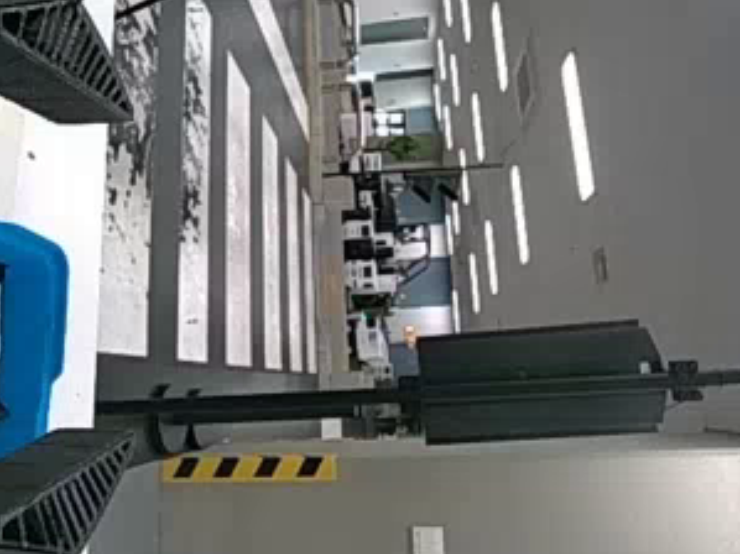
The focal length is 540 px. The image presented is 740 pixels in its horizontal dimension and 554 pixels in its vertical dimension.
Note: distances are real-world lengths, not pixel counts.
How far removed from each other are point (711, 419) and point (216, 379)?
2.639 meters

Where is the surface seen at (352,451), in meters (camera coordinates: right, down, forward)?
(-0.084, 0.803, 2.477)

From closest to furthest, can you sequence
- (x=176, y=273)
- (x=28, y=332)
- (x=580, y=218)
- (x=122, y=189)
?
1. (x=28, y=332)
2. (x=122, y=189)
3. (x=176, y=273)
4. (x=580, y=218)

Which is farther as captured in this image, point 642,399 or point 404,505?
point 404,505

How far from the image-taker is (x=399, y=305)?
7487 mm

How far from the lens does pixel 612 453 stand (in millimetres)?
2228

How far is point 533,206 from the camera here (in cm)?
566.2

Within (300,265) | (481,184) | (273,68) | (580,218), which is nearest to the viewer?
(580,218)

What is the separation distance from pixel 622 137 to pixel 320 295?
4.275 m

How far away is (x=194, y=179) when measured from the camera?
301.2 cm

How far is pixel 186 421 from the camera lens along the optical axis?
254.9 centimetres

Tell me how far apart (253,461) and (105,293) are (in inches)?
38.56

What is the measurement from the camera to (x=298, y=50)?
6534mm

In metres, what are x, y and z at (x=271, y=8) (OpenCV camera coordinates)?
(-1.009, -2.728, 5.341)

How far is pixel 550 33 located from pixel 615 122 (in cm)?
163.0

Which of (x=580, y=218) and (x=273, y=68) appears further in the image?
(x=273, y=68)

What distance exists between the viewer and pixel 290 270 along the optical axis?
5.416m

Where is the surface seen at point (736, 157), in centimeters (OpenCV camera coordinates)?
(171.4, -56.6, 264.0)

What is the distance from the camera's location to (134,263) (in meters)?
2.260

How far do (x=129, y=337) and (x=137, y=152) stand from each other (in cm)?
84.1

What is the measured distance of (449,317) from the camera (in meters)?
7.399

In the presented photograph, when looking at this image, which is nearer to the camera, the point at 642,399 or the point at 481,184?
the point at 642,399

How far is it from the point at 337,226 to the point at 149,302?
521.2cm
